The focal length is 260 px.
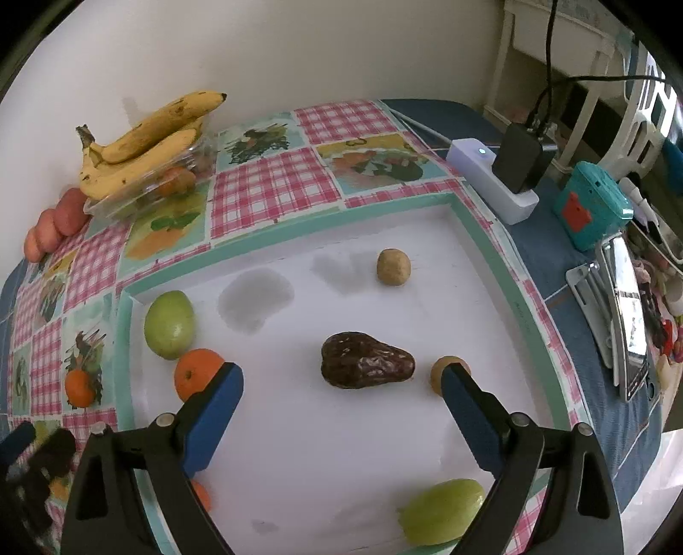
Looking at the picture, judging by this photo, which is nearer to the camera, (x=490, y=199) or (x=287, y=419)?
(x=287, y=419)

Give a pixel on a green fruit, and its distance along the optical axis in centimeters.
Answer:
(170, 324), 14.3 centimeters

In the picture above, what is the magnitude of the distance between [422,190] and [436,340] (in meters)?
0.140

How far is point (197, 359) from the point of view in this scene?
0.134m

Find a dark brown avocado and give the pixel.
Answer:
[366, 361]

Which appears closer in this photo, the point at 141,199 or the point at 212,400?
the point at 212,400

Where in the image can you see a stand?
(591, 307)

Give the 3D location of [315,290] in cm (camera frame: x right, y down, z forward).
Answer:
(-1.7, -0.2, 18.5)

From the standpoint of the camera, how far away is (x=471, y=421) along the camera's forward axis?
0.078 metres

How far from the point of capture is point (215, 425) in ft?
0.256

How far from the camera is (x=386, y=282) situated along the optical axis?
18.0 centimetres

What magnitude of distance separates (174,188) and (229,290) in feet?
0.555

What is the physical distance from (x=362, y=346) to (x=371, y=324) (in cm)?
3.4

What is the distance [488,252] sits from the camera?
172 millimetres

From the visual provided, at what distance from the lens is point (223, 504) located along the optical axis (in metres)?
0.118

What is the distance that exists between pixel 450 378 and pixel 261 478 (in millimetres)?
128

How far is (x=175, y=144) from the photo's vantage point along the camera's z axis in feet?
0.687

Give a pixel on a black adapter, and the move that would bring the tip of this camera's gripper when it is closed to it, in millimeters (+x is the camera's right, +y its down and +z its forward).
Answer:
(504,175), offset (159, -152, 72)

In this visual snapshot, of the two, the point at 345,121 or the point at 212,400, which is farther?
the point at 345,121

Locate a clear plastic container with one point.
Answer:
(144,194)

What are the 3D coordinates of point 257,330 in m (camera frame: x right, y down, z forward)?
(-0.057, 0.025, 0.173)

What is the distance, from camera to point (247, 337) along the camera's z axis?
0.171m
